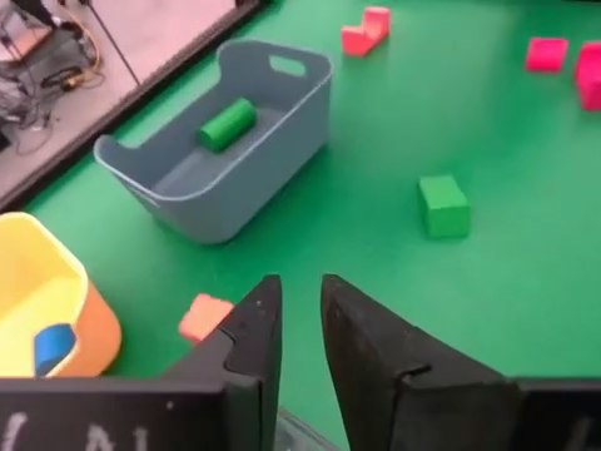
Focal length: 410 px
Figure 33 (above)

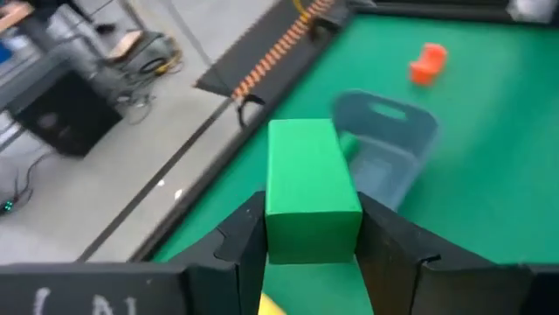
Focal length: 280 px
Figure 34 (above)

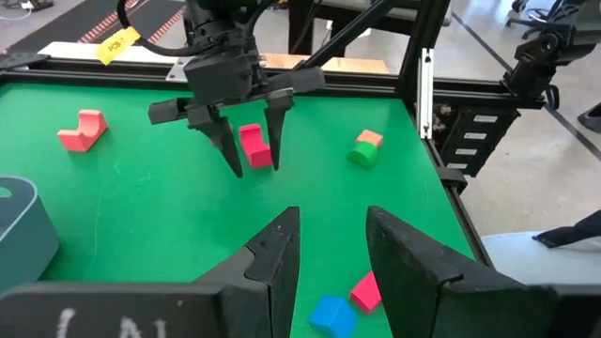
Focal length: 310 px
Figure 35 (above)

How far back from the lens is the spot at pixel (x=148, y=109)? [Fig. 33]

The camera is 52.7 centimetres from the spot at pixel (x=148, y=109).

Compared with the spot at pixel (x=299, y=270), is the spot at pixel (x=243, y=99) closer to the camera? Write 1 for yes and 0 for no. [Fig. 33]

0

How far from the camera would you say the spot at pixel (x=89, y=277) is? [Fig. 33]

Roughly 36.5 centimetres from the viewpoint.

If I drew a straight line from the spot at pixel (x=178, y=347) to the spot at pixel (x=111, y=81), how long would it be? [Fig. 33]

approx 261.8 centimetres

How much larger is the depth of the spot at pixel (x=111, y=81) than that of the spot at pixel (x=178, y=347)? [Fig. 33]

Around 215.4 centimetres deeper.

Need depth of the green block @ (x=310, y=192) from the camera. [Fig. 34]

9.3 centimetres, roughly.

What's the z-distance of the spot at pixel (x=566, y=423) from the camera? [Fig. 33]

Somewhere near 3.8 centimetres.

